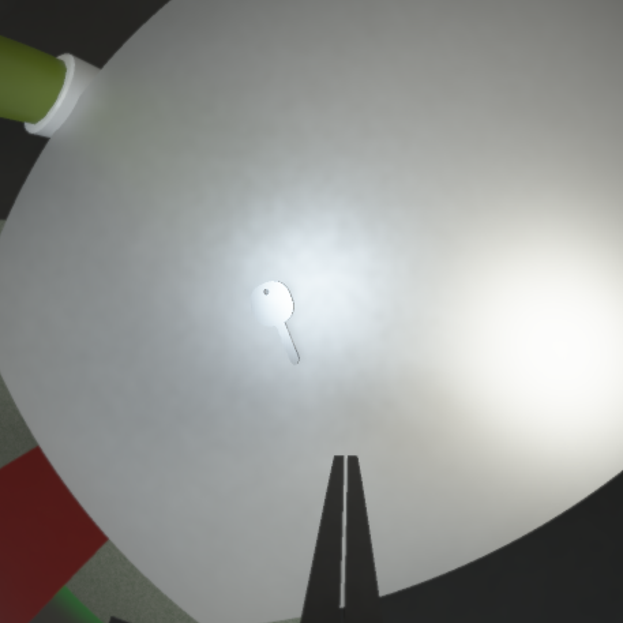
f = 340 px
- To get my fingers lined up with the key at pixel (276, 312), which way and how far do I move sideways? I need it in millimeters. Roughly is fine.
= left by 45
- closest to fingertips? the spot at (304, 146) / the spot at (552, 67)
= spot at (304, 146)
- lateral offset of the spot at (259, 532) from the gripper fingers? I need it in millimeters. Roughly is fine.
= left by 72
